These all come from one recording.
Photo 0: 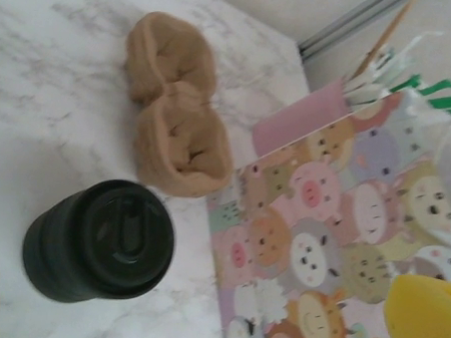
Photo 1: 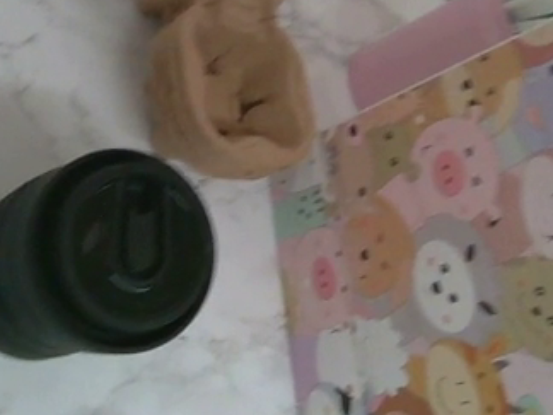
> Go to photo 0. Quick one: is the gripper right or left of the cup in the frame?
right
